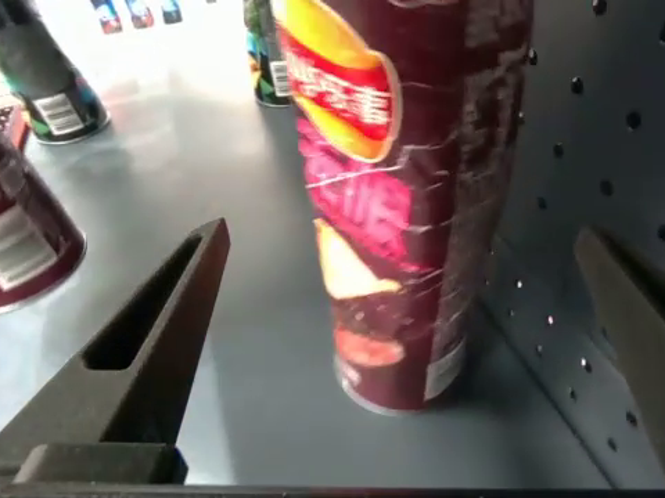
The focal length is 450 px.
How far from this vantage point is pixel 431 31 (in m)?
0.097

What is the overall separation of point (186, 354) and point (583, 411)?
0.186m

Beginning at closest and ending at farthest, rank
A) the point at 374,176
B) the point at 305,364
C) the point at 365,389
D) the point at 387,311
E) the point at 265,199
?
the point at 374,176 → the point at 387,311 → the point at 365,389 → the point at 305,364 → the point at 265,199

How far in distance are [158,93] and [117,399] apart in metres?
0.491

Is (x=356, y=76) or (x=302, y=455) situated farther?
(x=302, y=455)

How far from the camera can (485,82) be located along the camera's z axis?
0.353 feet

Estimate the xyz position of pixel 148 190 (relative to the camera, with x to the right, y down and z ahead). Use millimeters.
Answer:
(-147, -48, 380)

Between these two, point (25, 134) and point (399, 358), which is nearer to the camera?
point (399, 358)

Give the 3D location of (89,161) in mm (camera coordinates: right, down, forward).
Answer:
(-212, -77, 415)

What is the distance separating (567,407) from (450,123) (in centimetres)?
16.8

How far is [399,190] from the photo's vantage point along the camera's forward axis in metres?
0.127

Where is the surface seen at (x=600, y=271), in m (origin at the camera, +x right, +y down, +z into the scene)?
(0.065, 0.006, 0.104)

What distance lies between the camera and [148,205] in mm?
366

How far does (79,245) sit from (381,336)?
0.175 meters

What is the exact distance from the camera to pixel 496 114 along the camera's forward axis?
11.5 cm

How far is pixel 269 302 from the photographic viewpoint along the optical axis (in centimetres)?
29.7

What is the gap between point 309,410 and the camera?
0.244m

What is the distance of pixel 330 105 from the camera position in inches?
4.66

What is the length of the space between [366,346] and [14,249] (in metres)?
0.169

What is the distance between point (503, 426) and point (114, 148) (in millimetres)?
394

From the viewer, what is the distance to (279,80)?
41.7 centimetres

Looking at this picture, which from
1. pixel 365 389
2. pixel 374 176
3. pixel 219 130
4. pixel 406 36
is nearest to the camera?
pixel 406 36

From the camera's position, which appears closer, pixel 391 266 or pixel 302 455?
pixel 391 266
